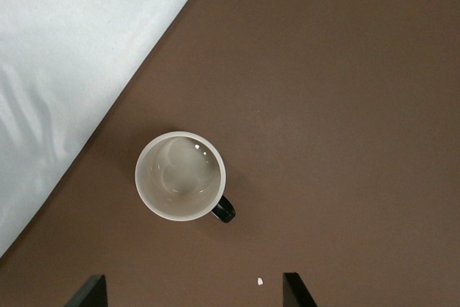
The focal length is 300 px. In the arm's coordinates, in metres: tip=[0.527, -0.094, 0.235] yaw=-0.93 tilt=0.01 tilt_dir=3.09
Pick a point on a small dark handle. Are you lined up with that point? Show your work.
Small dark handle: pixel (224, 210)
Spot straight below the gripper: (204, 208)
Offset right in the image ≈ 0.022 m
Offset up in the image ≈ -0.008 m
Image right, in the arm's axes = (cos(yaw), sin(yaw)) = (cos(-0.93), sin(-0.93)) = (0.598, -0.802)
Image up, in the arm's axes = (-sin(yaw), cos(yaw)) = (0.802, 0.598)
Move = offset right × image right + offset up × image up = 0.022 × (0.598, -0.802) + (-0.008) × (0.802, 0.598) = (0.007, -0.022) m
Goal = tip + move = (0.527, -0.094) + (0.007, -0.022) = (0.534, -0.116) m
Distance to move = √(0.007² + (-0.022)²) = 0.023 m
Lined up (within 0.02 m)? 0.023 ≥ 0.02, so no
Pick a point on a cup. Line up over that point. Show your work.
Cup: pixel (179, 175)
Spot straight below the gripper: (204, 208)
Offset right in the image ≈ -0.035 m
Offset up in the image ≈ 0.024 m
Image right, in the arm's axes = (cos(yaw), sin(yaw)) = (cos(-0.93), sin(-0.93)) = (0.598, -0.802)
Image up, in the arm's axes = (-sin(yaw), cos(yaw)) = (0.802, 0.598)
Move = offset right × image right + offset up × image up = -0.035 × (0.598, -0.802) + 0.024 × (0.802, 0.598) = (-0.002, 0.042) m
Goal = tip + move = (0.527, -0.094) + (-0.002, 0.042) = (0.525, -0.052) m
Distance to move = √((-0.002)² + 0.042²) = 0.042 m
Lined up before the move (within 0.02 m)? 0.042 ≥ 0.02, so no
